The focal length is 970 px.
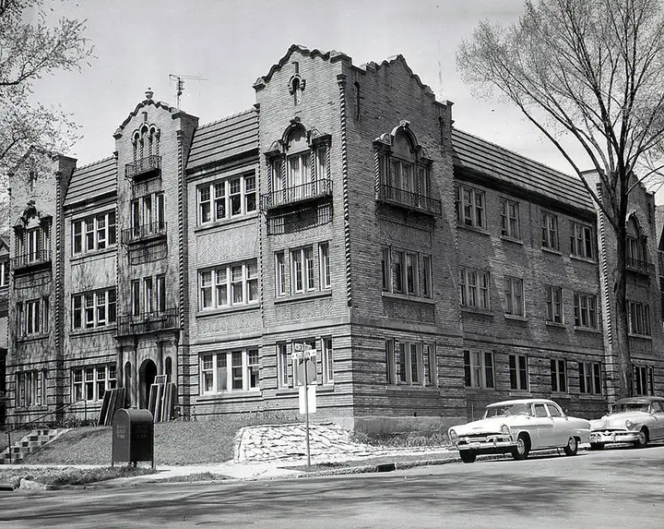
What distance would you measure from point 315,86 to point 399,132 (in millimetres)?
3646

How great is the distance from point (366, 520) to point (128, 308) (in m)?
30.5

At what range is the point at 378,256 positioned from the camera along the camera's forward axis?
34.2m

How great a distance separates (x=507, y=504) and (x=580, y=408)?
1322 inches

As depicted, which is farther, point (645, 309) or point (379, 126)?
point (645, 309)

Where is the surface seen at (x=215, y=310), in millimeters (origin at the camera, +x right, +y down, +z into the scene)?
(-4499, 1778, 37562)

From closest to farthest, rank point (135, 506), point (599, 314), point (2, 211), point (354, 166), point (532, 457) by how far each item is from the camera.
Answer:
point (135, 506)
point (532, 457)
point (354, 166)
point (2, 211)
point (599, 314)

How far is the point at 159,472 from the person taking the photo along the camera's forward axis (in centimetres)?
2356

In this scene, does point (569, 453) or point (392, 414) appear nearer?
point (569, 453)

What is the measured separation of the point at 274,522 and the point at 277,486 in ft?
21.3

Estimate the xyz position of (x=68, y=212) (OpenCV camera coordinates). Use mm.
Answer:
(-12182, -2389, 45062)

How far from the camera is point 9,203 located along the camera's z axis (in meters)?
46.2

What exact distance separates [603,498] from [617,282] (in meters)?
24.1

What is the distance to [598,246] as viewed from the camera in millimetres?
48875

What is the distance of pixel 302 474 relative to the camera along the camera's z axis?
858 inches

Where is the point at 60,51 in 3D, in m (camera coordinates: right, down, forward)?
(-8.79, -6.90, 31.53)

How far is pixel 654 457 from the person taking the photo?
24.1 m

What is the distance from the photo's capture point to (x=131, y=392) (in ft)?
132

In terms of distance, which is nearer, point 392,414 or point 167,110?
point 392,414

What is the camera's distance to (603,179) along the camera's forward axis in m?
36.2

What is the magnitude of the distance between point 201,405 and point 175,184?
9013mm

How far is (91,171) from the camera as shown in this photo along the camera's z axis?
147 ft

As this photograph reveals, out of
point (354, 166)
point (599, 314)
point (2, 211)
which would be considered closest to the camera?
point (354, 166)
